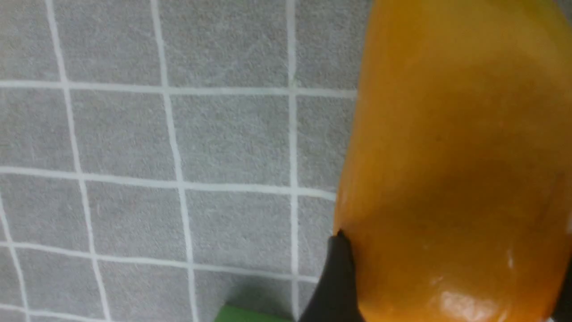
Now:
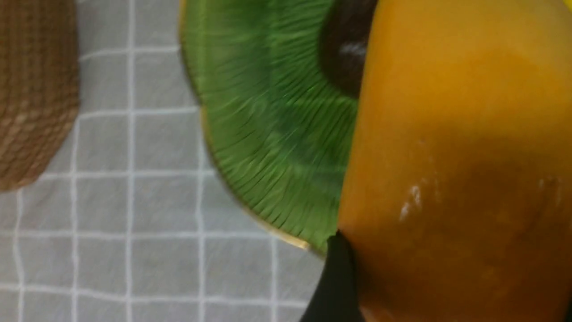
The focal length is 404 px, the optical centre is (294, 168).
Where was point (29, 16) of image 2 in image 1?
out of view
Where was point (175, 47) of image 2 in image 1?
out of view
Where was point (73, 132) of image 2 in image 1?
out of view
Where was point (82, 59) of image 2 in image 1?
out of view
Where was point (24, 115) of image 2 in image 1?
out of view
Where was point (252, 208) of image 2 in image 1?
out of view
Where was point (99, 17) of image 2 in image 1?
out of view
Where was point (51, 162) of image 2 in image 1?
out of view
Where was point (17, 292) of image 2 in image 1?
out of view
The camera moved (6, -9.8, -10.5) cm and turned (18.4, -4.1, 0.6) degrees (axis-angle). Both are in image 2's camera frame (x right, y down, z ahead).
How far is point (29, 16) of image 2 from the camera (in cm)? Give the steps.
In image 1: out of view, so can't triangulate
Estimated depth: about 24.4 cm
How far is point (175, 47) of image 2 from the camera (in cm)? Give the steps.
In image 1: out of view, so can't triangulate
Estimated depth: about 26.2 cm
